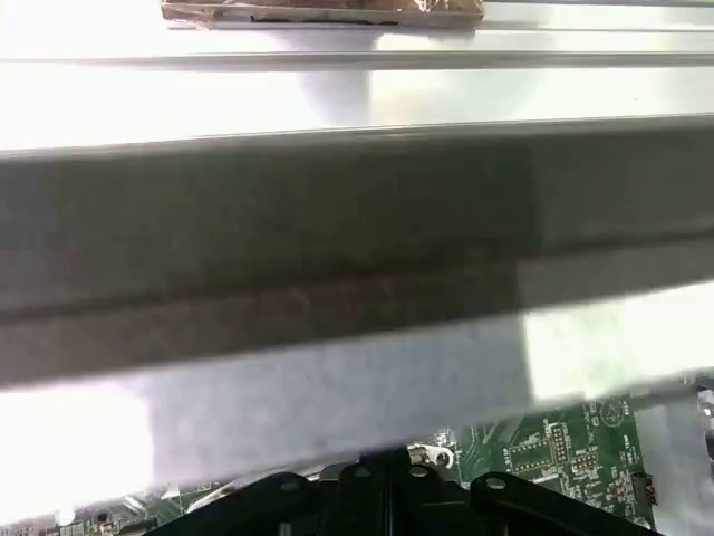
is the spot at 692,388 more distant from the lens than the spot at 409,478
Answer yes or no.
Yes.
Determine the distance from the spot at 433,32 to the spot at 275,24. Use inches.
Approximately 3.3 in.
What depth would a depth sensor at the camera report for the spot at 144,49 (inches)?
Approximately 7.8 in.
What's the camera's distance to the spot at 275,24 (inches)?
Approximately 8.4 in.
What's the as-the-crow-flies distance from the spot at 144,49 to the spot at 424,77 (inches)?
Approximately 5.3 in.
